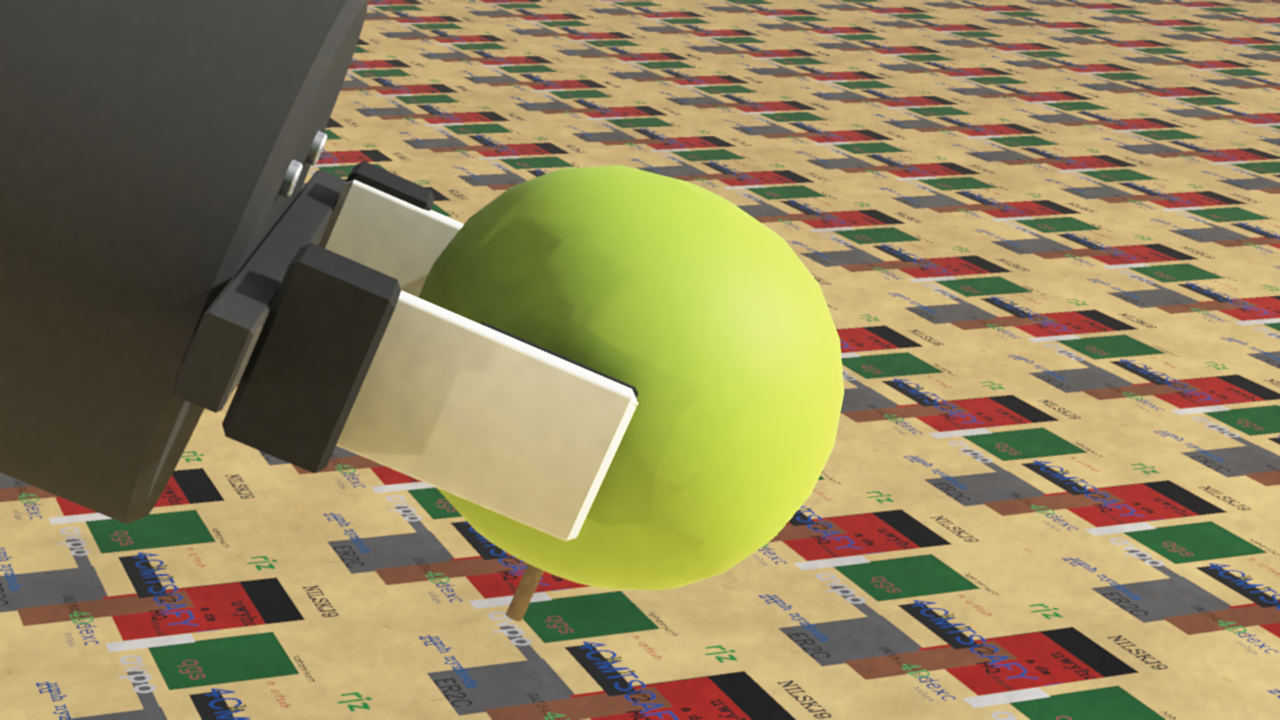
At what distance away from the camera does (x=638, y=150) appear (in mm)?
2138

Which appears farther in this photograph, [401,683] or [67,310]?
[401,683]

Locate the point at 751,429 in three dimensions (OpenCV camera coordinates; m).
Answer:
(0.015, 0.009, 0.306)

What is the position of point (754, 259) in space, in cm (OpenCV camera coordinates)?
(1.5, -1.3, 31.3)

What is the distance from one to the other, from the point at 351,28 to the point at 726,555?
0.087m

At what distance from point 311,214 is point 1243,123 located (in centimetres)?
216.4

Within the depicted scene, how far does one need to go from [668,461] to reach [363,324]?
0.155ft

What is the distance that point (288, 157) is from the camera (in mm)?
295

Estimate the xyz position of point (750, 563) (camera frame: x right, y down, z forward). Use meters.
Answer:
(0.054, 0.099, 1.133)

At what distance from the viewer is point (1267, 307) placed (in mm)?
1656

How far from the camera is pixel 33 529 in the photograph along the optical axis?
1.144m

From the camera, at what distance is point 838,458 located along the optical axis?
129.4cm

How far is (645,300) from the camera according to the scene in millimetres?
302

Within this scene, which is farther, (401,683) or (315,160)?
(401,683)

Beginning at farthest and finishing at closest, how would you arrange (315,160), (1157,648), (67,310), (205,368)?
1. (1157,648)
2. (315,160)
3. (67,310)
4. (205,368)

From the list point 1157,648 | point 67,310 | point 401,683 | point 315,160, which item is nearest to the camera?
point 67,310

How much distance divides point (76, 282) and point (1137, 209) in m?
1.752

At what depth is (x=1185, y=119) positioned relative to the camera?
94.59 inches

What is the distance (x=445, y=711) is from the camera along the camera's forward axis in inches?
37.72

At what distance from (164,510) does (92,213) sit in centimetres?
91.4

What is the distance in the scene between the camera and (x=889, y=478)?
4.147 feet

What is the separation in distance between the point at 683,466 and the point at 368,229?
80 mm
